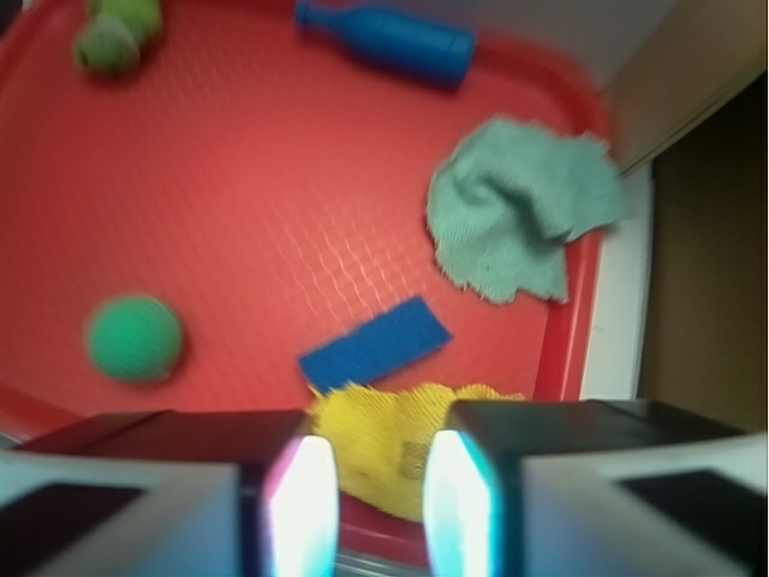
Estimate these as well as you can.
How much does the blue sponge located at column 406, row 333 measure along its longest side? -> I'd say 2.6 in.
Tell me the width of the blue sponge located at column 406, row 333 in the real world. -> Maybe 1.0 in.
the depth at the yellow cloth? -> 6.7 in or so.
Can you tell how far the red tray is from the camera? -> Approximately 8.8 in.
